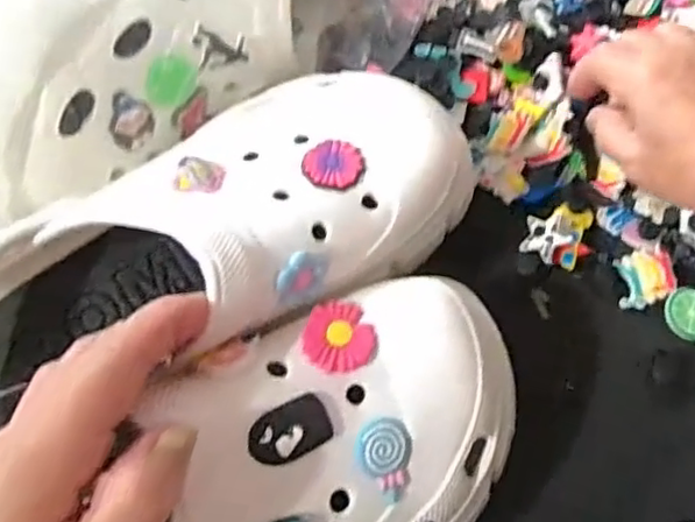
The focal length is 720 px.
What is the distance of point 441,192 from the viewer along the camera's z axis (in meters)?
0.328

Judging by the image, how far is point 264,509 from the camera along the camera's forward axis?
27.3cm

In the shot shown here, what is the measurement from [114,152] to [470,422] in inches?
8.21

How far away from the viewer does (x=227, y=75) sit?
382 millimetres

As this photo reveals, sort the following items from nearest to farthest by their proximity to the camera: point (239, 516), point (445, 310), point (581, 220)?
1. point (239, 516)
2. point (445, 310)
3. point (581, 220)

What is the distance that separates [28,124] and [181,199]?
8.9cm

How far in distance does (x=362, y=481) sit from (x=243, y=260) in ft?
0.303

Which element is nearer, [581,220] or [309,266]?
[309,266]

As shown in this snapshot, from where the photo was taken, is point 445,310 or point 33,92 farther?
point 33,92

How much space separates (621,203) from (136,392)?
0.832 ft

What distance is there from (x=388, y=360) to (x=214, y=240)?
0.266 ft

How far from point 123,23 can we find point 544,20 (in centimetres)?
23.4

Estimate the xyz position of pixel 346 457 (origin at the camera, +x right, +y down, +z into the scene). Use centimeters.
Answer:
(0.2, 7.0, 28.5)

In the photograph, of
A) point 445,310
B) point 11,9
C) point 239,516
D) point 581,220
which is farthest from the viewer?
point 581,220

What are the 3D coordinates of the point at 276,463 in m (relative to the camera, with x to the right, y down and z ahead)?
(-0.022, 0.069, 0.276)

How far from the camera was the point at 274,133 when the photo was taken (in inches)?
13.32

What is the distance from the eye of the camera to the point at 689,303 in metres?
0.348

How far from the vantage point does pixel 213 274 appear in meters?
0.279

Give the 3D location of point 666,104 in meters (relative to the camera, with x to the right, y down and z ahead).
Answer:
(0.139, -0.068, 0.291)

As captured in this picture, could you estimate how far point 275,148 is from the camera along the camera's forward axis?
33.2 cm

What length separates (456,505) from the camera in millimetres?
297

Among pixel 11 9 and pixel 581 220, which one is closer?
pixel 11 9

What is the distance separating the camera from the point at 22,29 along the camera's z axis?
0.334 m
